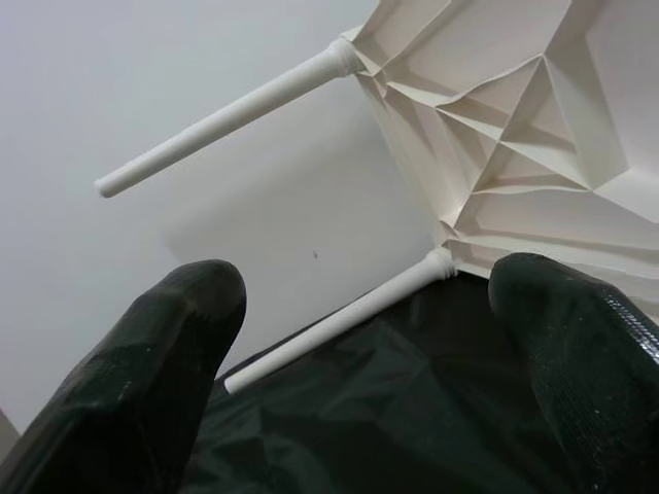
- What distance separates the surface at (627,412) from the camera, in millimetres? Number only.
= 62
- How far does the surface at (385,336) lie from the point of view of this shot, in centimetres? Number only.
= 50.9
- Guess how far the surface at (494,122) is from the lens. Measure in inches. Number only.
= 13.5
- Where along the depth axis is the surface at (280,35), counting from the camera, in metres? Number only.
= 0.504
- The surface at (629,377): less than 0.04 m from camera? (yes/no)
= No.
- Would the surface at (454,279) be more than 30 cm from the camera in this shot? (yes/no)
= Yes.
